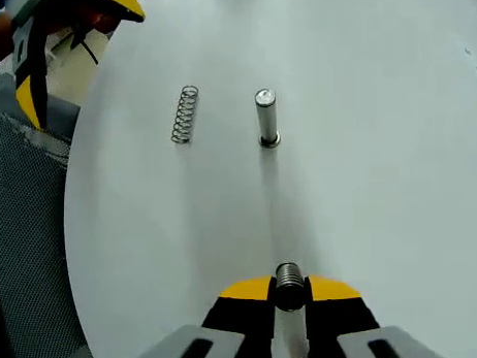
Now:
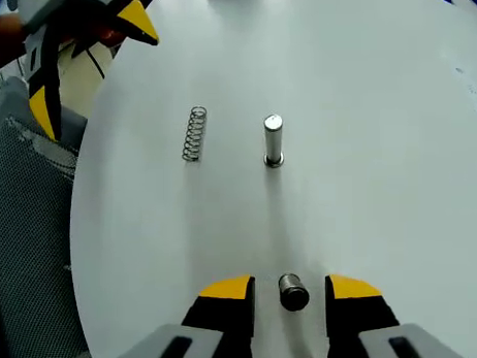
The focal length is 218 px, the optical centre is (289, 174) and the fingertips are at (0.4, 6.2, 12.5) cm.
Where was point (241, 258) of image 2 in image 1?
[240, 247]
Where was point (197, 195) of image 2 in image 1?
[189, 179]
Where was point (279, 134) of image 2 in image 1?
[273, 111]
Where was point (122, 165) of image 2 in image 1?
[114, 151]
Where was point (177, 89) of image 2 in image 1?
[170, 71]
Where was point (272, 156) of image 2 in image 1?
[267, 135]
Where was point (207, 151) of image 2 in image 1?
[198, 132]
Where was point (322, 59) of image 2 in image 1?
[323, 38]
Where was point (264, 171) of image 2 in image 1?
[259, 152]
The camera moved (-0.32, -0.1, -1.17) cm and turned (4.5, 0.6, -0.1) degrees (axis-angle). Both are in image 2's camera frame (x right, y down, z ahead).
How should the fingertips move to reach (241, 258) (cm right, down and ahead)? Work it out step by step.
Same point in image 1: (240, 247)
Lens distortion: small
Without the rotation = (240, 247) rotated by (-4.5, -0.6, 0.1) degrees = (236, 267)
Shift in y = 267 - 258 = 9 px, too small to triangulate
Depth by eye ≈ 15.6 cm
Right of the camera ≈ -3.8 cm
Down from the camera ≈ 6.5 cm
Offset = (right, down, depth) - fingertips = (-3.8, 6.5, 15.6) - (0.4, 6.2, 12.5) = (-4.2, 0.3, 3.1) cm
If I closed now, would that point be between the fingertips? no
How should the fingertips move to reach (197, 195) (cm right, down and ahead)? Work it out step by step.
Same point in image 1: (189, 179)
Lens distortion: too large to triangulate
Depth by eye ≈ 17.1 cm
Right of the camera ≈ -7.8 cm
Down from the camera ≈ 1.8 cm
Offset = (right, down, depth) - fingertips = (-7.8, 1.8, 17.1) - (0.4, 6.2, 12.5) = (-8.2, -4.4, 4.6) cm
If I closed now, would that point be between the fingertips? no
